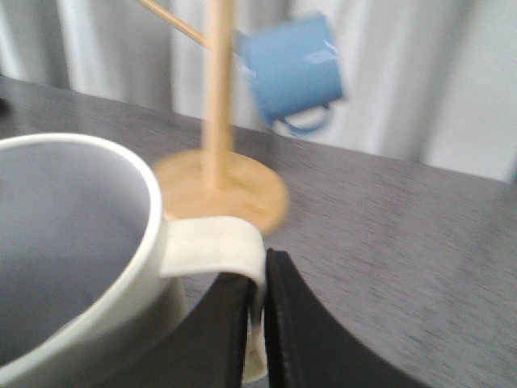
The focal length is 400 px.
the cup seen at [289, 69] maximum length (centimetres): 9.1
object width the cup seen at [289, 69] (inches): 2.5
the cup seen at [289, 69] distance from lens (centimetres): 28.6
